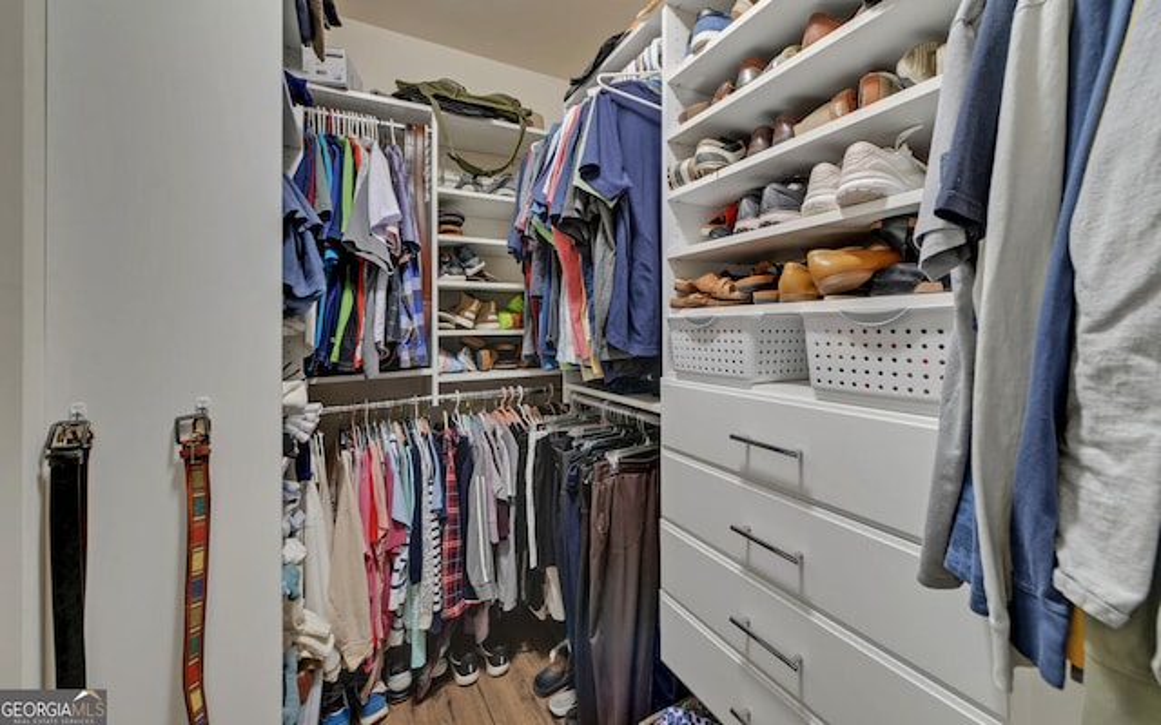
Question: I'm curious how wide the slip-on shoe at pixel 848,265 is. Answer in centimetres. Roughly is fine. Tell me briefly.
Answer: Somewhere near 8 centimeters.

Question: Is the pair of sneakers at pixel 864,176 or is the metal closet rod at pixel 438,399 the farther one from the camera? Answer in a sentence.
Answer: The metal closet rod is further.

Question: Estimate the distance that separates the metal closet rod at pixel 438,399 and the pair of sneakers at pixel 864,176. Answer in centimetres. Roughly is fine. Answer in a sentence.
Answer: They're about 160 centimeters apart.

